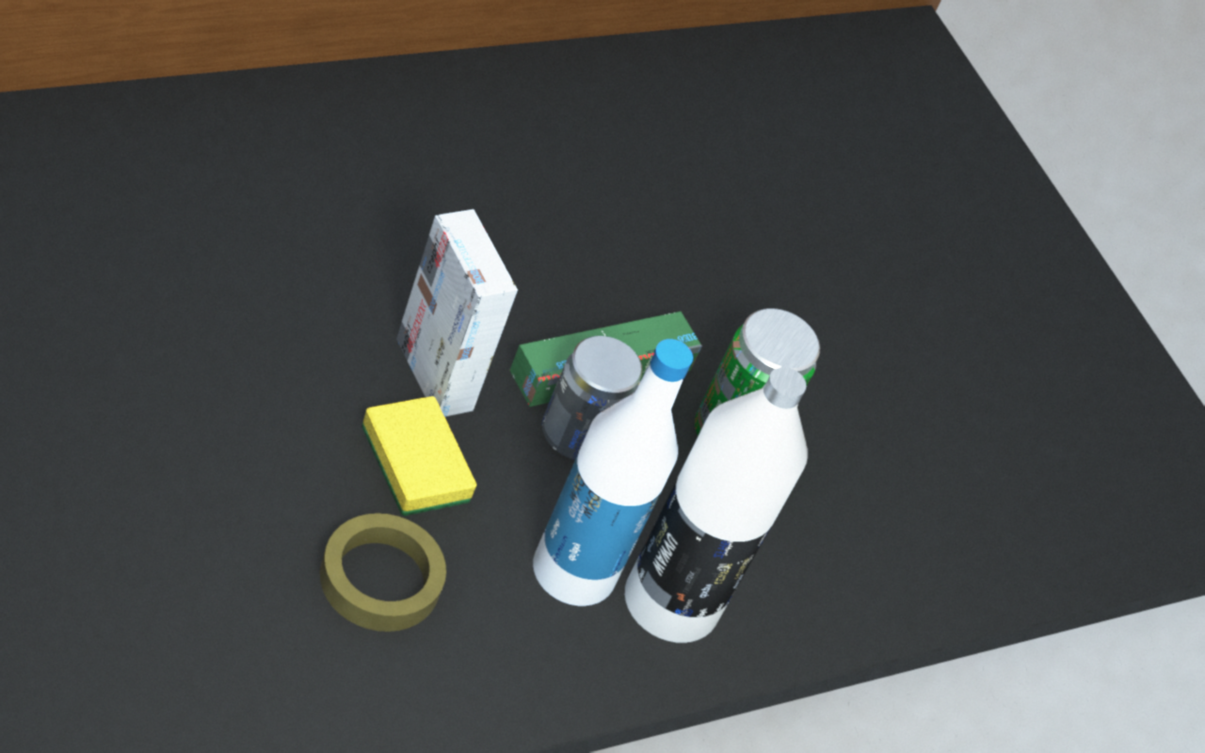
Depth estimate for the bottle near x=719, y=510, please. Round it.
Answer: 1.8 m
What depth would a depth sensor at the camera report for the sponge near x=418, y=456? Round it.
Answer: 2.0 m
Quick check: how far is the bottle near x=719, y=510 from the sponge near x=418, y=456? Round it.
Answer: 0.3 m
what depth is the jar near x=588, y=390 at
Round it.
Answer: 2.0 m
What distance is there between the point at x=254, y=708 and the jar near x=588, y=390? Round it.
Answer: 0.4 m
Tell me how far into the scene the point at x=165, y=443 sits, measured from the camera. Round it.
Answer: 1.9 m
